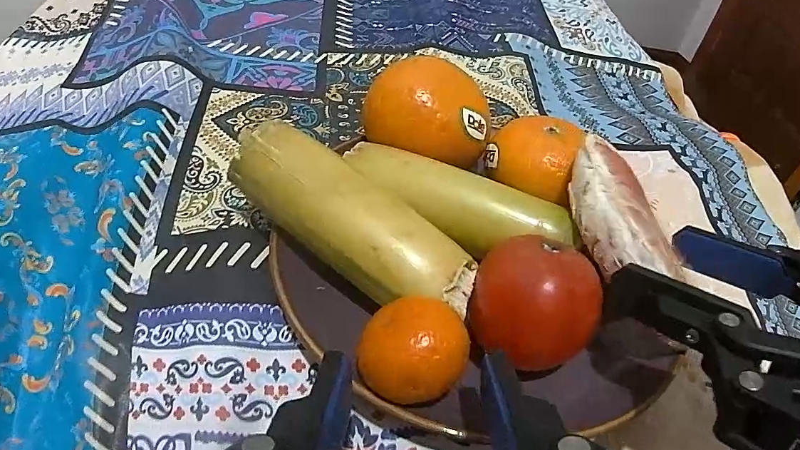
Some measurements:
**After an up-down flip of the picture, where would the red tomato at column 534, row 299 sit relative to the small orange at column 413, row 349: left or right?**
right

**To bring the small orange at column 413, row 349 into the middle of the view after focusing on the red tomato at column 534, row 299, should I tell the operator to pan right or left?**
left

